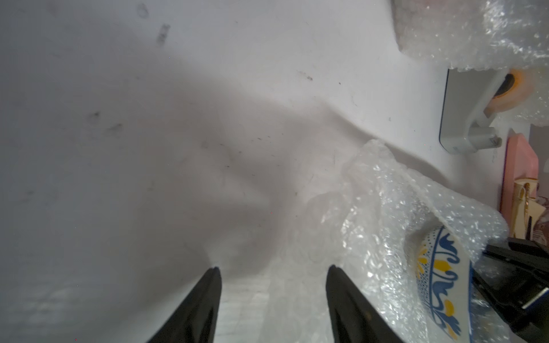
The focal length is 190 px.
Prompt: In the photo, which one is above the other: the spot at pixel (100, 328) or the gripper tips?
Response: the gripper tips

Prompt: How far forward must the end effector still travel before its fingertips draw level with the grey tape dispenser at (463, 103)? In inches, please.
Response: 7in

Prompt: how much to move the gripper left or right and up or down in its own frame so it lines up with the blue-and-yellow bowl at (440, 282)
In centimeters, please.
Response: right: 14cm, down: 7cm

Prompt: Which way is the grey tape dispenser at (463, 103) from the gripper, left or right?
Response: right

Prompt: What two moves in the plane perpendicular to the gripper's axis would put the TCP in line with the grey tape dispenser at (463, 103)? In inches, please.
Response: right: 9in, up: 2in

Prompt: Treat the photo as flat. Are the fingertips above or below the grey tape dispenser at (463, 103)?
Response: below

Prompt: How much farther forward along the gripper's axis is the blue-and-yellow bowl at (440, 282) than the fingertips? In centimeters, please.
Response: 4cm

